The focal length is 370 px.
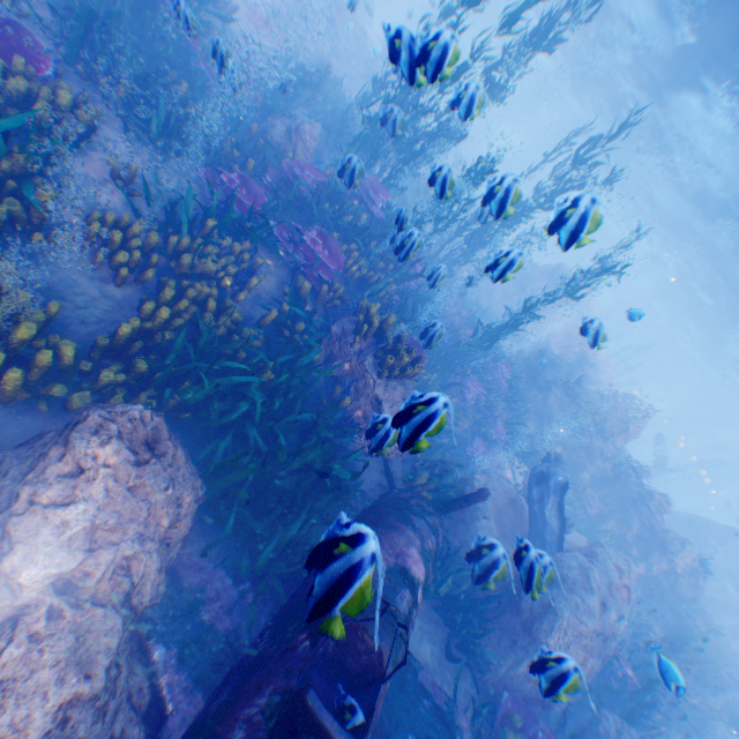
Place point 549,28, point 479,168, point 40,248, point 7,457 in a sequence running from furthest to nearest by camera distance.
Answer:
point 549,28 → point 479,168 → point 40,248 → point 7,457

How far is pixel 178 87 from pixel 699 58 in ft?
63.9

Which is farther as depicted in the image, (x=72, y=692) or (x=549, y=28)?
(x=549, y=28)

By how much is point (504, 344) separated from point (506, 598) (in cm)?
1371

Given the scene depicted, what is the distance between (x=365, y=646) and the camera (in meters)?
3.59

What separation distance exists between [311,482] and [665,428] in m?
64.8

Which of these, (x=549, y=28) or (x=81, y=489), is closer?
(x=81, y=489)

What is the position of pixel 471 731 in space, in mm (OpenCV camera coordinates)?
(1376, 4875, 4977)

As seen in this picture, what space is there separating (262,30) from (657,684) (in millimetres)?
28637

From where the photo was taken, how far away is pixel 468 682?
21.6 ft

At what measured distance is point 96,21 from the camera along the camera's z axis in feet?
21.1

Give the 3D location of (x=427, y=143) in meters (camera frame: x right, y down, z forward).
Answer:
(1.78, -6.90, 11.30)

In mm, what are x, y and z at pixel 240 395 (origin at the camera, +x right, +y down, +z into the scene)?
(-1982, 400, 5688)

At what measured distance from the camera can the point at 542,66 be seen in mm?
34188

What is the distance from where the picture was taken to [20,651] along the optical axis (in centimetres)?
215

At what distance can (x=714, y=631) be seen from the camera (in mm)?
14469

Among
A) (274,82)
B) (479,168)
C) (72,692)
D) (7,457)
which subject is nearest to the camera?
(72,692)

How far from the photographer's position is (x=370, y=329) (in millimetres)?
7082

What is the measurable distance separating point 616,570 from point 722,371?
45896 millimetres

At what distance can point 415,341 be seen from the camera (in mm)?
8789

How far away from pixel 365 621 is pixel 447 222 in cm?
1160

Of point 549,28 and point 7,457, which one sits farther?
point 549,28

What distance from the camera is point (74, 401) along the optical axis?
3.70m
